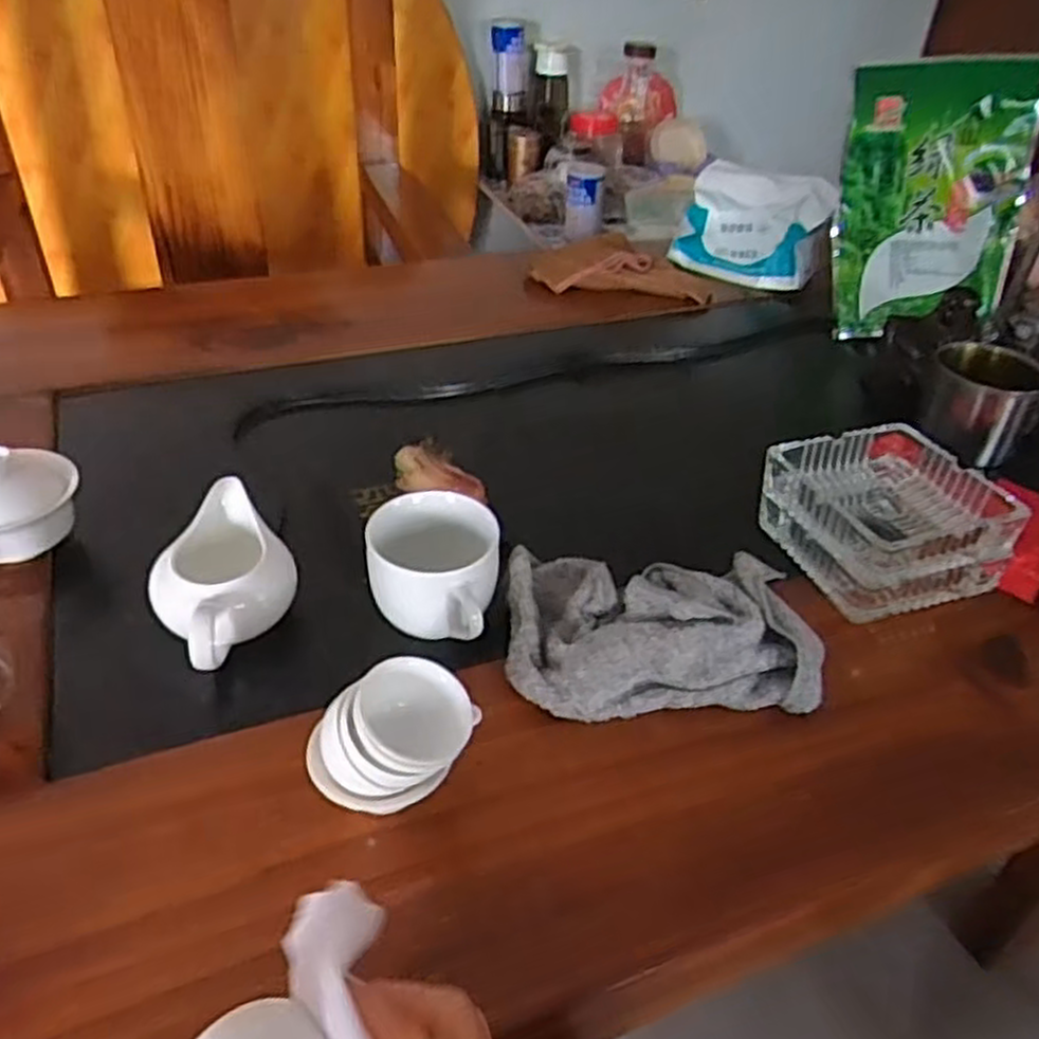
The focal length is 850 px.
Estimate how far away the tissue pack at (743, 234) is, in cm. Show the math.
Edge pixels: (680, 224), (814, 269)
True size: about 15.8 cm
Size in the image = sqrt((814 - 680)^2 + (269 - 224)^2) = 141 px
Depth = focal length * true size / size in the image = 850 * 15.8 / 141 = 95.2 cm
